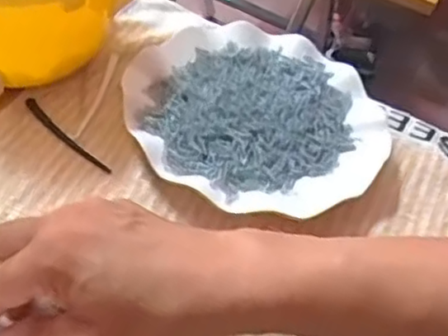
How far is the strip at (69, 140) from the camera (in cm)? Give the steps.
Opposite edges: (26, 98), (107, 174)
Actual size ≈ 7.7 cm
Apparent size = √((107 - 26)² + (174 - 98)²) = 111 px
Focal length ≈ 640 px
Depth = focal length · actual size / apparent size = 640 · 7.7 / 111 = 44.4 cm
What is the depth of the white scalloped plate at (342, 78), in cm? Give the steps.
Opposite edges: (123, 119), (386, 119)
Actual size ≈ 19.1 cm
Apparent size = 386 - 123 = 263 px
Depth = focal length · actual size / apparent size = 640 · 19.1 / 263 = 46.5 cm
